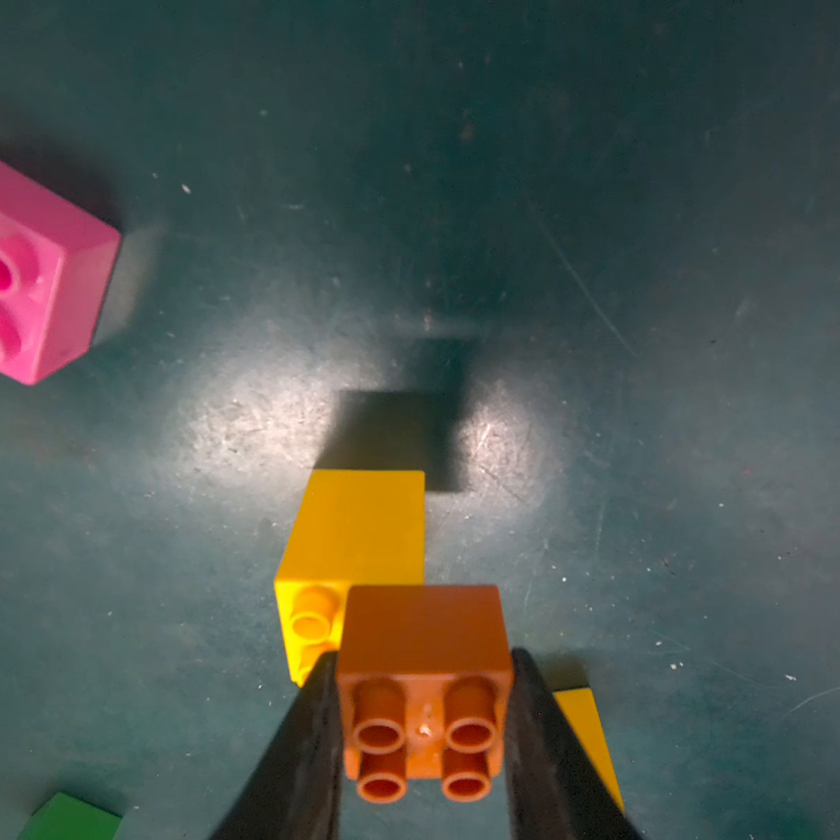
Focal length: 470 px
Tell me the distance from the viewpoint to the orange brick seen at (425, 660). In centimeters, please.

8.4

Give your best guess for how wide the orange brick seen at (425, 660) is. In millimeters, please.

30

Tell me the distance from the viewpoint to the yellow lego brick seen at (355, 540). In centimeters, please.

10.8

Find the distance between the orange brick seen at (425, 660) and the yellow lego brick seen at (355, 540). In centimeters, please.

3.2

